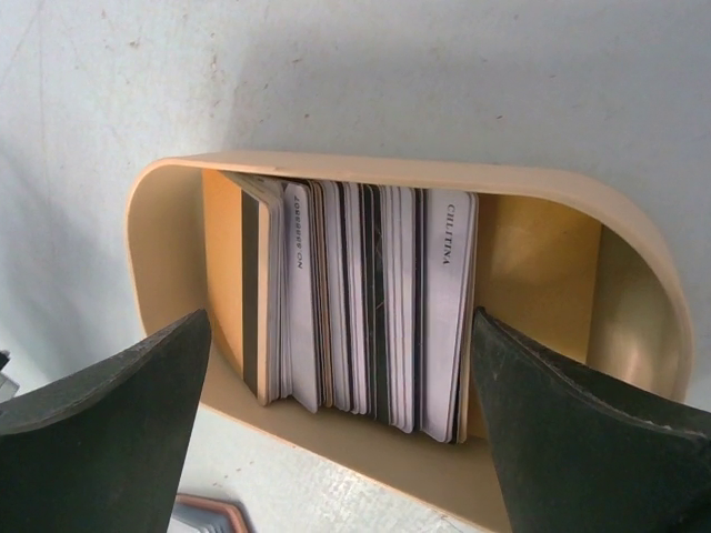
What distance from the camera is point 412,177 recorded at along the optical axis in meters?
0.126

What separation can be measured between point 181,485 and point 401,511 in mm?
171

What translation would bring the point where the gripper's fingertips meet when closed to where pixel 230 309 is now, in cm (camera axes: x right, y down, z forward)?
(-4.5, 0.0, 4.3)

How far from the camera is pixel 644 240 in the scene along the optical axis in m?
0.102

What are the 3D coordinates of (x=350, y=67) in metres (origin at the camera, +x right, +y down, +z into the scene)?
(-0.002, -0.070, 0.168)

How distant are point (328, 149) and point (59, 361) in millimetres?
299

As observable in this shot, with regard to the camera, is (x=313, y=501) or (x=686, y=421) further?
(x=313, y=501)

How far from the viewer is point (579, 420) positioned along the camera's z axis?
0.082m

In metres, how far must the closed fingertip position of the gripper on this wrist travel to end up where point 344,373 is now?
0.029

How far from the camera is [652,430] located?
6.4 cm

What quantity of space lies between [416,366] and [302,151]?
0.094 metres

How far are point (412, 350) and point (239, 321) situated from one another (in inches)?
2.88

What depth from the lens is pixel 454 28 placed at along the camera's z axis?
14.6 cm

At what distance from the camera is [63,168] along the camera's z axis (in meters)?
0.277

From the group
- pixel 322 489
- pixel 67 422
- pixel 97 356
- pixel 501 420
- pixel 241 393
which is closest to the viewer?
pixel 67 422

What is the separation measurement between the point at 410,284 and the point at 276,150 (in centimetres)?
8.8

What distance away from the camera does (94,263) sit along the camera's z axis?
0.289 meters

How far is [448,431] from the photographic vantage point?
15.6 centimetres

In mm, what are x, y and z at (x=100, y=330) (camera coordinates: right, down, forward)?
(-168, 42, 309)

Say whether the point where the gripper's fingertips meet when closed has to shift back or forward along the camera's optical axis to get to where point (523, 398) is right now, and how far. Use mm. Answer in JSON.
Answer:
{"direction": "back", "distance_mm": 44}

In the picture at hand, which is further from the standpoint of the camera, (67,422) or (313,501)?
(313,501)

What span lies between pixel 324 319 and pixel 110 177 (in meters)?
0.166

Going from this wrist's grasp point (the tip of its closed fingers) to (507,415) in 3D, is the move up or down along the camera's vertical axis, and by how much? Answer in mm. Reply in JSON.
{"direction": "down", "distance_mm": 19}

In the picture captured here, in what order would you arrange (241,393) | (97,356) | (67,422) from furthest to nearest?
(97,356)
(241,393)
(67,422)

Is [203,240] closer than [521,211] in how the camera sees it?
No

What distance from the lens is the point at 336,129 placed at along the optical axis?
0.178 meters

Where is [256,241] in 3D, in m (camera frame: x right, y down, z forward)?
(-0.034, -0.008, 0.162)
